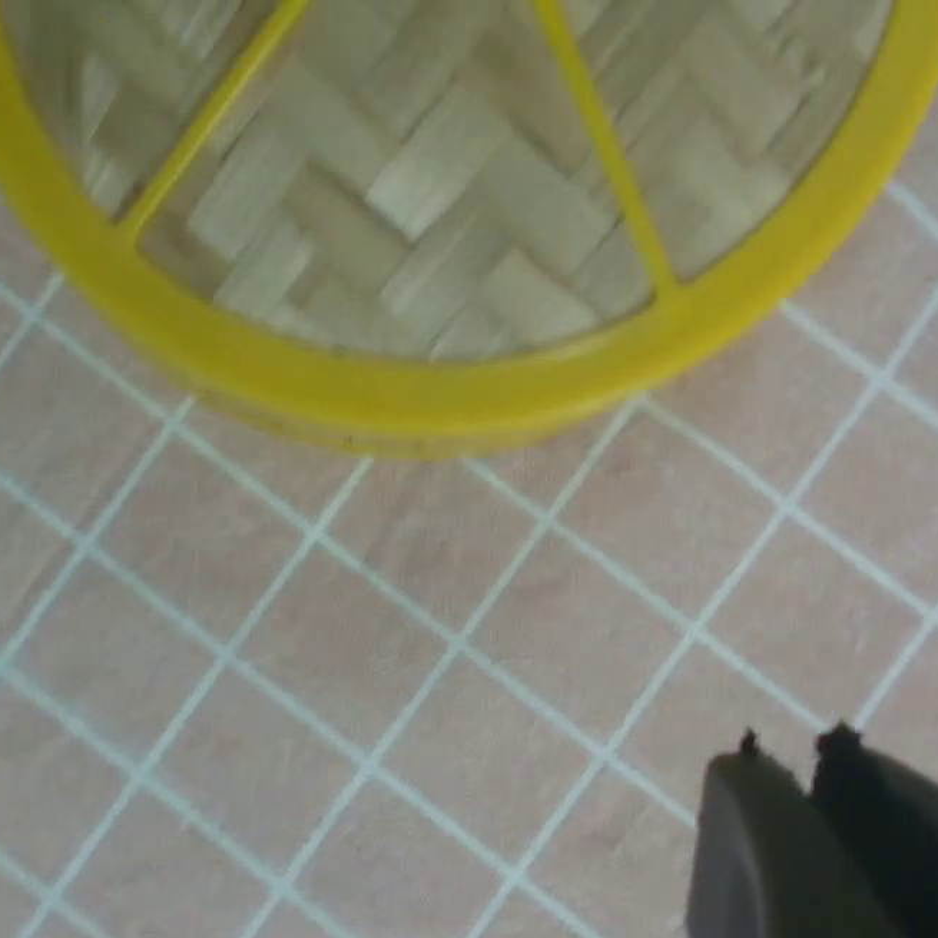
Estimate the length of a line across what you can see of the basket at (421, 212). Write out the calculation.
True size ~ 17.5 cm
Opposite edges: (29, 227), (851, 227)
Apparent size = 851 - 29 = 822 px
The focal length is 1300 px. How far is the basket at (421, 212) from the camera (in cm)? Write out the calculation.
Distance = focal length * true size / apparent size = 1300 * 17.5 / 822 = 27.7 cm
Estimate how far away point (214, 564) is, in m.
0.358
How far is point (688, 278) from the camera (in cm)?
27.3
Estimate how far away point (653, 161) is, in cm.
27.1
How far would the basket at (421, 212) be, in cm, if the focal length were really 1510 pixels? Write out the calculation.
Distance = focal length * true size / apparent size = 1510 * 17.5 / 822 = 32.1 cm
